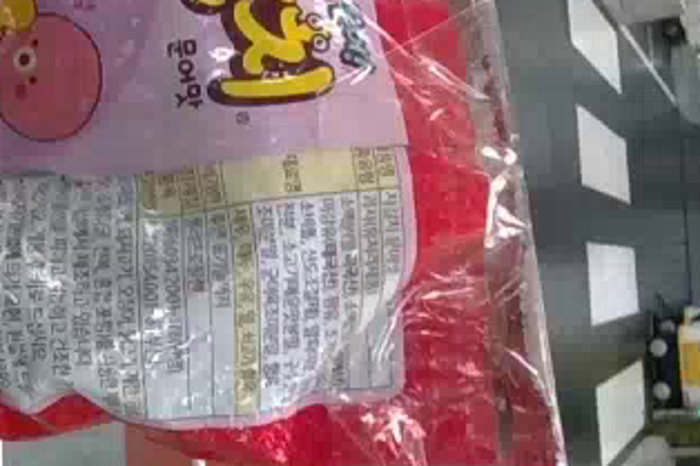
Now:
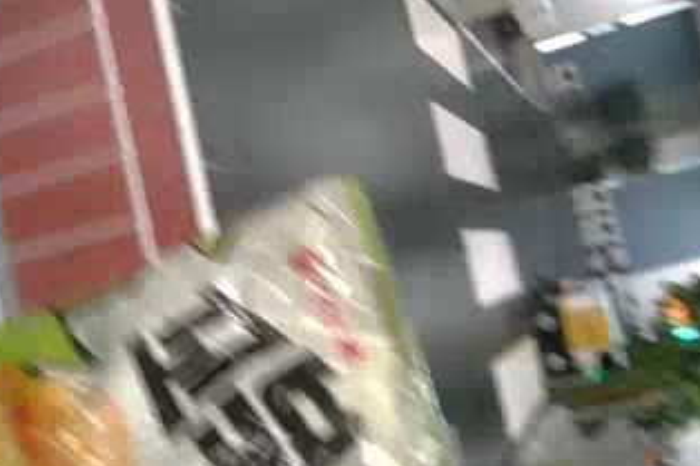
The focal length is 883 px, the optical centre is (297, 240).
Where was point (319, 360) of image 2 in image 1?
out of view
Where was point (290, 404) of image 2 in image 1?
out of view
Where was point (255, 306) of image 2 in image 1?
out of view
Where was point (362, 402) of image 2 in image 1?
out of view
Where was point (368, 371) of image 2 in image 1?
out of view
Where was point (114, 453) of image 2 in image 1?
out of view
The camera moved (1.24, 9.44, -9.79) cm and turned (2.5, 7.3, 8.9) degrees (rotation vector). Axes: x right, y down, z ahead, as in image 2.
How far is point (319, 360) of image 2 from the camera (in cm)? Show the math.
Same point in image 1: out of view, so can't triangulate
Depth: about 29.3 cm
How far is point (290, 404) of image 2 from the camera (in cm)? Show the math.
Same point in image 1: out of view, so can't triangulate
Depth: about 28.5 cm
